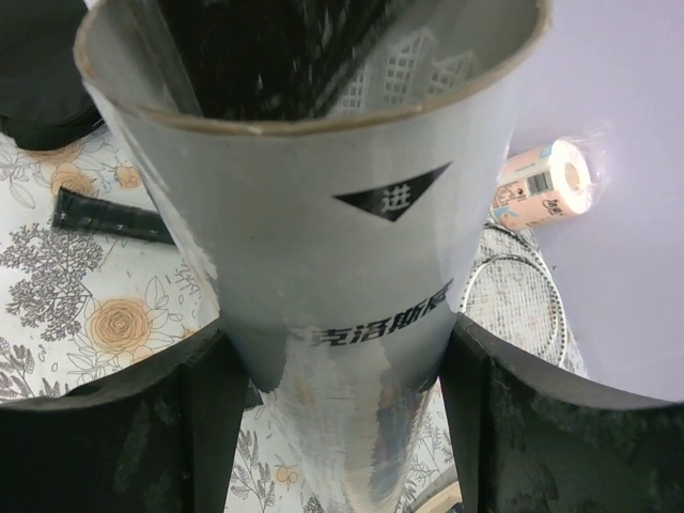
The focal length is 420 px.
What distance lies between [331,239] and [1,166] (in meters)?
0.33

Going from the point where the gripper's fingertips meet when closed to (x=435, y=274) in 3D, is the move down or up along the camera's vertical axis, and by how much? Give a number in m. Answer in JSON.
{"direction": "up", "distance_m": 0.017}

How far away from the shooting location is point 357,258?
6.7cm

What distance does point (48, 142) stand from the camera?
287 mm

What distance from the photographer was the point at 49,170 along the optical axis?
0.30 meters

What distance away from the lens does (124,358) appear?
11.87 inches

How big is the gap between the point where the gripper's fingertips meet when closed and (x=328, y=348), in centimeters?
6.3

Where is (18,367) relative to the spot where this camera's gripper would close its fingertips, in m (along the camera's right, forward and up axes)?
(-0.209, 0.117, -0.049)

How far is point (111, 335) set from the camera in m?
0.30

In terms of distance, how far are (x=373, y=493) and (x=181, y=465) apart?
0.11 metres

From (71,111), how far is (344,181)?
1.084 feet

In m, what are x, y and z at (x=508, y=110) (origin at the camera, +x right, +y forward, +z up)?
(0.024, 0.061, 0.022)

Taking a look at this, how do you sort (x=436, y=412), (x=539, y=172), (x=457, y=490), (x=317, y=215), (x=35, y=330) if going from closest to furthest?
(x=317, y=215) → (x=35, y=330) → (x=457, y=490) → (x=436, y=412) → (x=539, y=172)

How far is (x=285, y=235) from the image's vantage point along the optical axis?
0.06m

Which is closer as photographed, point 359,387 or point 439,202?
point 439,202

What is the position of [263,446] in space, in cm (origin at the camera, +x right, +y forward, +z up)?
(-6.9, 34.7, -15.4)

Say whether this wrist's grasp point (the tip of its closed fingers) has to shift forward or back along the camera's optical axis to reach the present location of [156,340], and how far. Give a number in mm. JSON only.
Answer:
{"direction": "forward", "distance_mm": 167}

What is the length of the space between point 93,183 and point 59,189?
37mm

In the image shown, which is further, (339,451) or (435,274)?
(339,451)

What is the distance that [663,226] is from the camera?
55.0 centimetres

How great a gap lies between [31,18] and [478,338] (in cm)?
38.2

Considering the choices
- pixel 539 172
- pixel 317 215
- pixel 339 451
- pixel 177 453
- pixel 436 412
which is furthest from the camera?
pixel 539 172

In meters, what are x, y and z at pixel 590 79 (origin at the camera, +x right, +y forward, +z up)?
(0.327, 0.555, 0.243)

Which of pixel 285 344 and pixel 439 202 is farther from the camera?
pixel 285 344

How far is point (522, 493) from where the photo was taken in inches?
2.96

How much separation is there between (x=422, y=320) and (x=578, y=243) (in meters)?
0.65

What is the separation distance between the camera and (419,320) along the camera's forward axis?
0.09 meters
